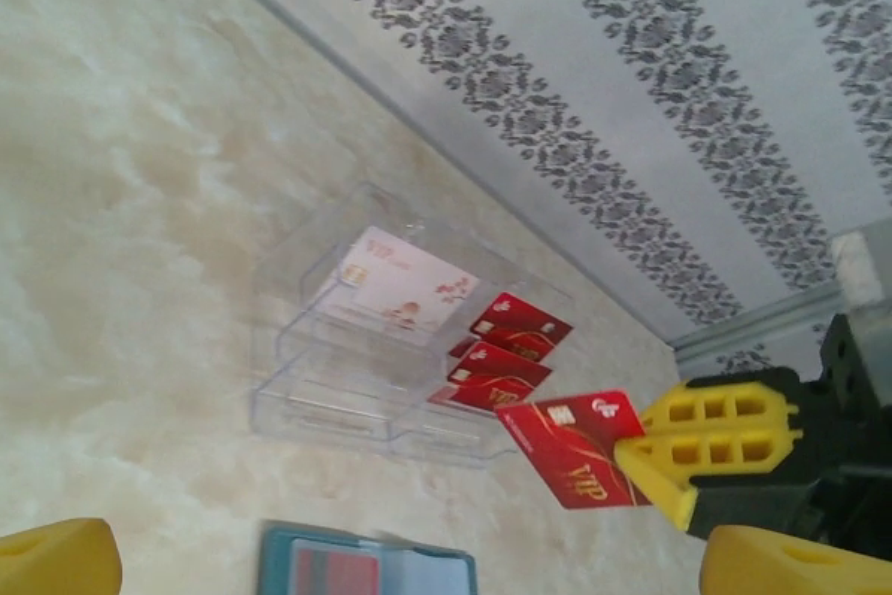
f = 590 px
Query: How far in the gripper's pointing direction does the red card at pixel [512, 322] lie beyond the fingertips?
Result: 276 mm from the fingertips.
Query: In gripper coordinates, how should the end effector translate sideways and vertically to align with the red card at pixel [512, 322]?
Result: Go 66 mm to the right and 85 mm down.
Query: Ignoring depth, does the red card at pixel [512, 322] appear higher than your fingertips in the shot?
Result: Yes.
